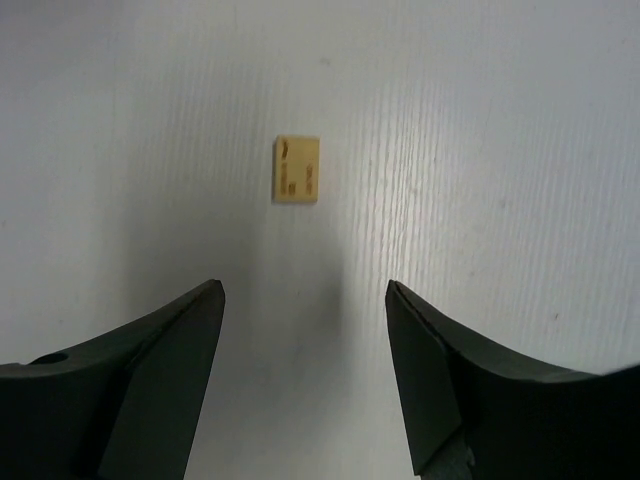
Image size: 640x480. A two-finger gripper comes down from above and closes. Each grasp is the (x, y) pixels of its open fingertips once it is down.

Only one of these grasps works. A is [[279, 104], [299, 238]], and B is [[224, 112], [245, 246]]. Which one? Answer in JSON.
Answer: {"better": "A", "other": "misses"}

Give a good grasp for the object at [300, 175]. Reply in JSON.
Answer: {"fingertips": [[256, 170], [339, 171]]}

